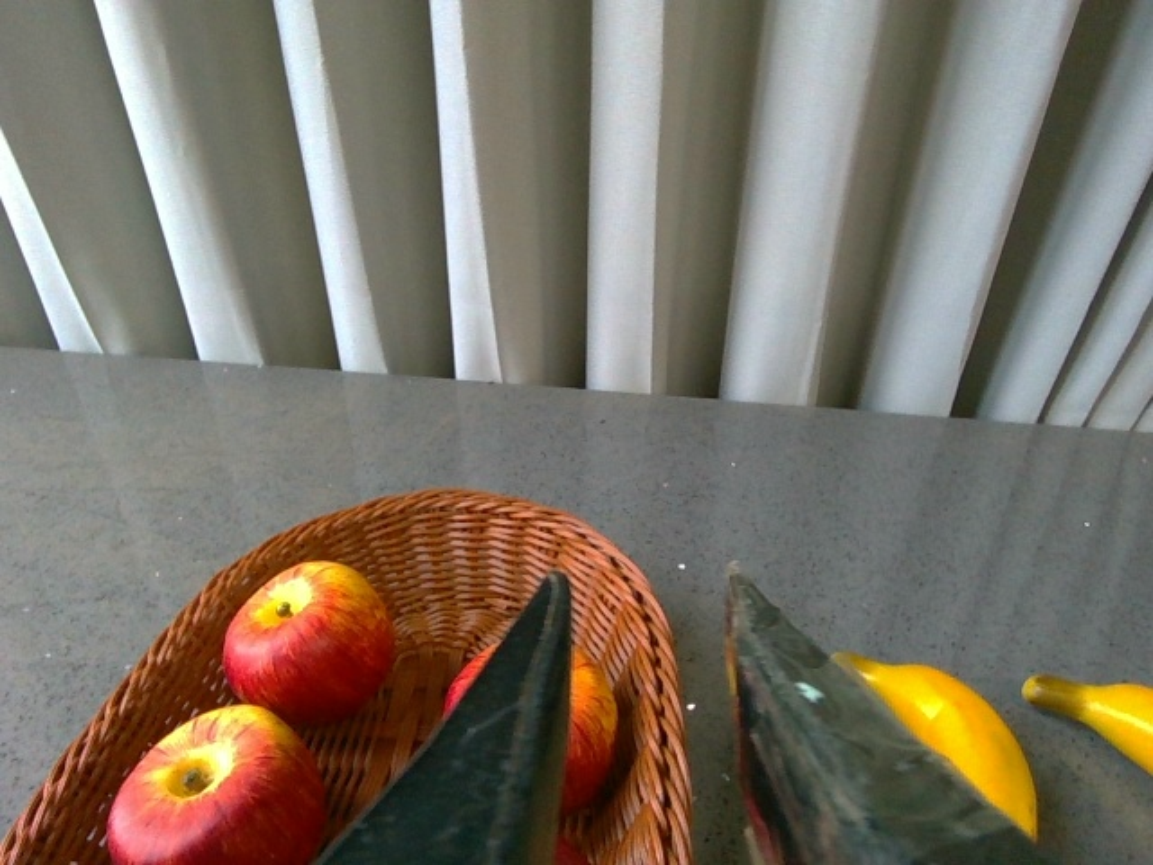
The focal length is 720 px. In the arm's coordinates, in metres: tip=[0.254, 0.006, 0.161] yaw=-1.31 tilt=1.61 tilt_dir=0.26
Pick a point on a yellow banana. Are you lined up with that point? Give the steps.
Yellow banana: pixel (934, 703)
Spot straight below the gripper: below the image
Error right in the image ≈ 0.172 m
Error up in the image ≈ 0.167 m
Image right, in the arm's axes = (cos(yaw), sin(yaw)) = (cos(-1.31), sin(-1.31)) = (0.258, -0.966)
Image up, in the arm's axes = (-sin(yaw), cos(yaw)) = (0.966, 0.258)
Move = error right × image right + error up × image up = 0.172 × (0.258, -0.966) + 0.167 × (0.966, 0.258) = (0.206, -0.123) m
New position = tip + move = (0.254, 0.006) + (0.206, -0.123) = (0.460, -0.117) m
Distance to move = √(0.206² + (-0.123)²) = 0.240 m
Lined up (within 0.02 m)? 0.240 ≥ 0.02, so no
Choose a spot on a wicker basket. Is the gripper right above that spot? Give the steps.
Wicker basket: pixel (454, 559)
Spot straight below the gripper: below the image
Error right in the image ≈ -0.074 m
Error up in the image ≈ 0.260 m
Image right, in the arm's axes = (cos(yaw), sin(yaw)) = (cos(-1.31), sin(-1.31)) = (0.258, -0.966)
Image up, in the arm's axes = (-sin(yaw), cos(yaw)) = (0.966, 0.258)
Move = error right × image right + error up × image up = -0.074 × (0.258, -0.966) + 0.260 × (0.966, 0.258) = (0.232, 0.139) m
New position = tip + move = (0.254, 0.006) + (0.232, 0.139) = (0.486, 0.145) m
Distance to move = √(0.232² + 0.139²) = 0.270 m
Lined up (within 0.02 m)? 0.270 ≥ 0.02, so no
